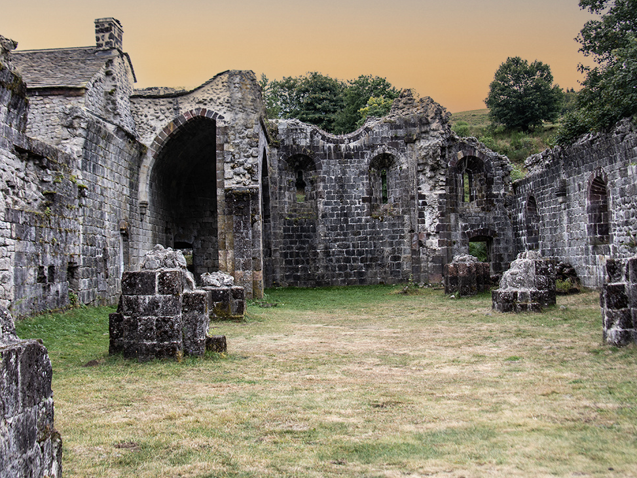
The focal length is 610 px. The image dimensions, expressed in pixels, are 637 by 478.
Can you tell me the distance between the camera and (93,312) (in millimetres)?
13017

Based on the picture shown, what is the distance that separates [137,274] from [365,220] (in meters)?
16.3

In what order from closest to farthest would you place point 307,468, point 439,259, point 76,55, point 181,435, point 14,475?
point 14,475 < point 307,468 < point 181,435 < point 76,55 < point 439,259

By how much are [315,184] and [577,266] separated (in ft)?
32.4

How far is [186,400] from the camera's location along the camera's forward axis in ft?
18.1

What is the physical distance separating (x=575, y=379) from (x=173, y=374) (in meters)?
4.21

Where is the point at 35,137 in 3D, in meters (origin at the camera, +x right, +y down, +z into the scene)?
(-6.94, -2.50, 14.66)

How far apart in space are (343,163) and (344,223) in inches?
91.9

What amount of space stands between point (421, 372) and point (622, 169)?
1121 cm

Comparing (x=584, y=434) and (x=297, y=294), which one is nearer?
(x=584, y=434)

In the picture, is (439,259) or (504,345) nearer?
(504,345)

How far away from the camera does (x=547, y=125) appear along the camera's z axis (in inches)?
1548

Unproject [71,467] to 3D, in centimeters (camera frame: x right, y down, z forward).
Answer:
(-152, 140, 370)

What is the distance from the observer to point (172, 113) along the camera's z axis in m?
18.7

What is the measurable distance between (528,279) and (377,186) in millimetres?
11526

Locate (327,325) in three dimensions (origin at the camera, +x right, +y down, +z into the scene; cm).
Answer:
(17, 166, 1180)

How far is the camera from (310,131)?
77.2ft

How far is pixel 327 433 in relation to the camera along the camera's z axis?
4.39 metres

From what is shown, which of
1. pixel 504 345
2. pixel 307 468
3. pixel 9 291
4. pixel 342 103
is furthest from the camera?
pixel 342 103

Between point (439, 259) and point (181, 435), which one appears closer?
point (181, 435)

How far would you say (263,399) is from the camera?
18.1ft

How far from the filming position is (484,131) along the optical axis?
43883mm

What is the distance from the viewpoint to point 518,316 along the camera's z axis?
39.1ft
